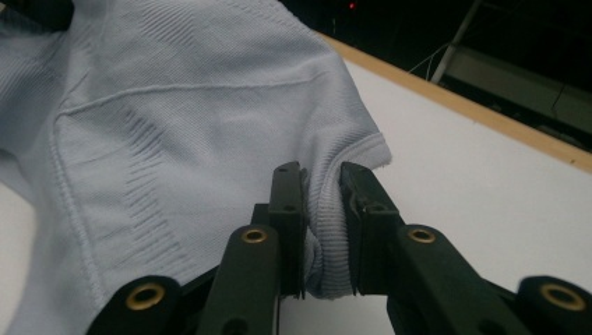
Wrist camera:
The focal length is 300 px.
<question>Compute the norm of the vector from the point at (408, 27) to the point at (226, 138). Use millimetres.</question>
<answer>Roughly 1654 millimetres.</answer>
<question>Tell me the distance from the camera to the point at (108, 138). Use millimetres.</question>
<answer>Roughly 167 millimetres.</answer>
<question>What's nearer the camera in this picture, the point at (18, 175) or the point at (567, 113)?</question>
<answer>The point at (18, 175).</answer>
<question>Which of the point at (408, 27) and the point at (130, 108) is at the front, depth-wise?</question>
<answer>The point at (130, 108).</answer>
